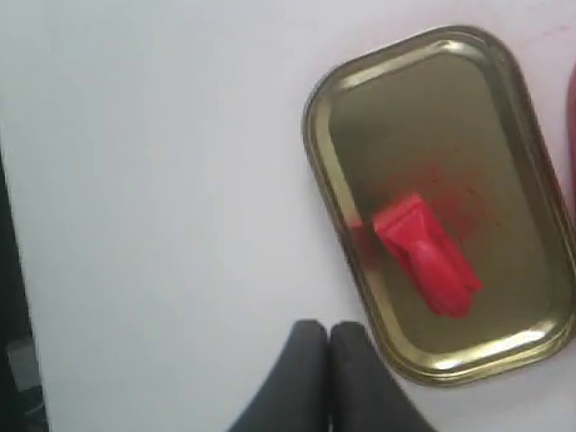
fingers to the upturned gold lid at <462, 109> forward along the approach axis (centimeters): 15.1
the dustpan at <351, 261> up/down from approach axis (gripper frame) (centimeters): not in frame
